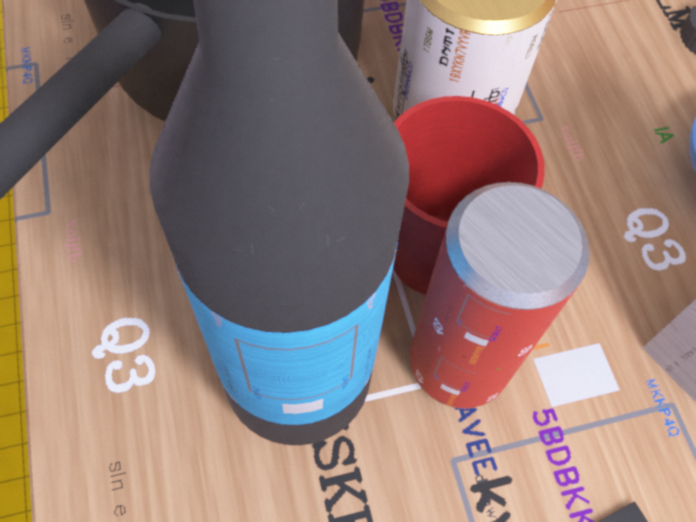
**Question:** Tell me the distance from the viewpoint to the can @ [495, 291]. I need it in inches.
**Answer:** 10.3 inches

**Question:** Any idea how far the can @ [495, 291] is from the spot at pixel [572, 266]? I need it in inches.
**Answer:** 1.2 inches

**Question:** Give me the depth of the spot at pixel [32, 449]. I need it in inches.
**Answer:** 14.2 inches

**Question:** Work out how far the spot at pixel [516, 333] is from the camera's viewpoint. I need it in inches.
**Answer:** 11.1 inches

**Question:** camera to the spot at pixel [192, 324] distance pls
I need it in inches.
**Answer:** 15.5 inches

**Question:** In this picture, how far from the camera is the spot at pixel [493, 263]? I need it in inches.
**Answer:** 10.4 inches

